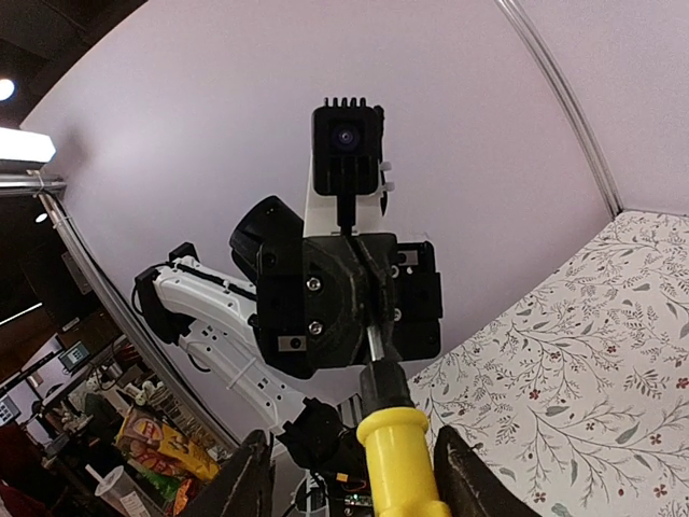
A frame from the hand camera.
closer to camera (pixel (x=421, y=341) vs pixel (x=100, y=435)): Pixel (x=421, y=341).
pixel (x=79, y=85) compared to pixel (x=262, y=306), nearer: Pixel (x=262, y=306).
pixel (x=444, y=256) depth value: 697 mm.
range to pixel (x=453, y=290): 711 mm.
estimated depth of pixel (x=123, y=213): 630 mm.
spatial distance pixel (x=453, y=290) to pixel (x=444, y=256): 72 mm.
